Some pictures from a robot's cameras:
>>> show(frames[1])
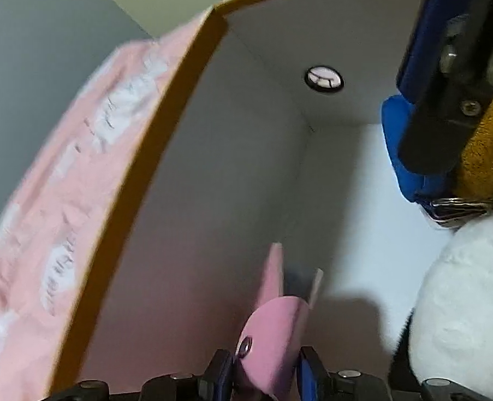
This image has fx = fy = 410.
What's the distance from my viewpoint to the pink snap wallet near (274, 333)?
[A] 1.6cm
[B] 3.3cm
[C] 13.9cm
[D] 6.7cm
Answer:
[C] 13.9cm
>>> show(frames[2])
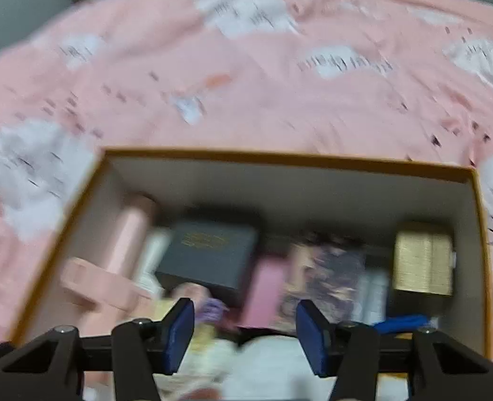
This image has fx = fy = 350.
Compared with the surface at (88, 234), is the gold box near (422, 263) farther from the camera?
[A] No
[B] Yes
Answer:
[A] No
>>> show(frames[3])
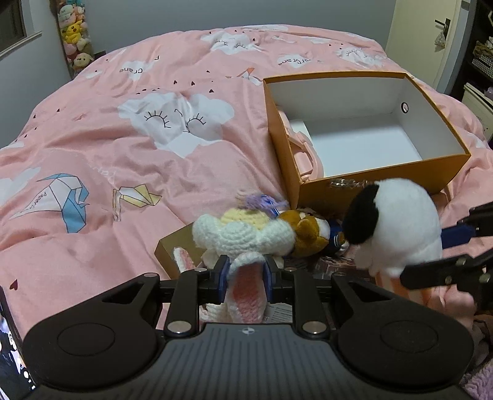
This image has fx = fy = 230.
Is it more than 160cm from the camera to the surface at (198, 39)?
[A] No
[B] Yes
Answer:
[A] No
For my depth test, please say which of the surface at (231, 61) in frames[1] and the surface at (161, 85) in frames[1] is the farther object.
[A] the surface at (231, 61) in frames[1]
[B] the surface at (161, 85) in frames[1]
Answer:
[B] the surface at (161, 85) in frames[1]
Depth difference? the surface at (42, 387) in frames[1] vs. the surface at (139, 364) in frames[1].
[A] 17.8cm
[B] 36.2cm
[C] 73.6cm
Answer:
[A] 17.8cm
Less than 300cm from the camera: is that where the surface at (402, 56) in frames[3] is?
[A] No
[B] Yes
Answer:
[B] Yes
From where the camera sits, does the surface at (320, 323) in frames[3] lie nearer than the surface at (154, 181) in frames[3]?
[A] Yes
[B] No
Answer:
[A] Yes
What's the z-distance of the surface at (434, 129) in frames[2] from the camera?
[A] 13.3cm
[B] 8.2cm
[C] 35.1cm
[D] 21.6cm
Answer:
[C] 35.1cm
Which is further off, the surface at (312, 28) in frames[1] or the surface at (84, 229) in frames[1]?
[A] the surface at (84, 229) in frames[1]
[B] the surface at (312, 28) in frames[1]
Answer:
[A] the surface at (84, 229) in frames[1]
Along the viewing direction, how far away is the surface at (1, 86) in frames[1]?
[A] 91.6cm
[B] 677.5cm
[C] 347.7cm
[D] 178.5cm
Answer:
[D] 178.5cm
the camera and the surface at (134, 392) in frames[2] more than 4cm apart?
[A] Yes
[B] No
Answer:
[A] Yes
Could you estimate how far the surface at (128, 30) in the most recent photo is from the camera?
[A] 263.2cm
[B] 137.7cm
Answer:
[B] 137.7cm
